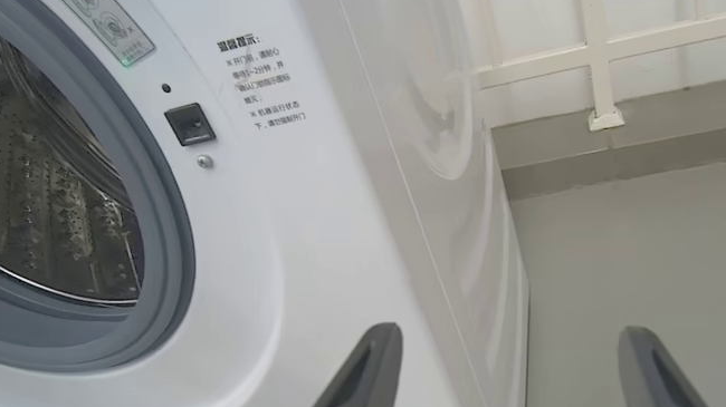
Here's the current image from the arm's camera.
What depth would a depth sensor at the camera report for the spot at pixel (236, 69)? Roughly 29.5 cm from the viewpoint.
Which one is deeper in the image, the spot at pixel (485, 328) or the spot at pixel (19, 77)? The spot at pixel (19, 77) is the more distant one.
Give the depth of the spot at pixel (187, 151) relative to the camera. I'd say 35.4 cm.
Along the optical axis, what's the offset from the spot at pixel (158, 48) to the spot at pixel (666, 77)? 68.4 cm behind.
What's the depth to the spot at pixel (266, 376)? Close to 40.7 cm.
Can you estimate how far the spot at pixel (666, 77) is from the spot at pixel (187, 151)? Close to 98.8 cm.
